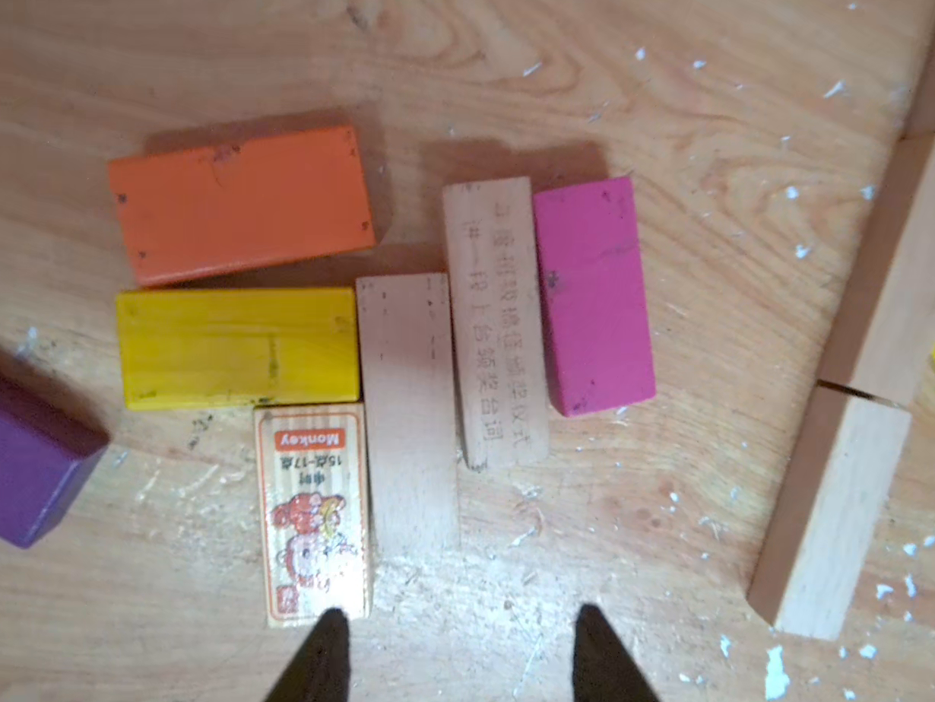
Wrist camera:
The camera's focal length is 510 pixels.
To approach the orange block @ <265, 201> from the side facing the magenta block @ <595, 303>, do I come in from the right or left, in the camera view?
Right
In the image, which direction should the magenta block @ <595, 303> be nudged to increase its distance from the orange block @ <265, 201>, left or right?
Right
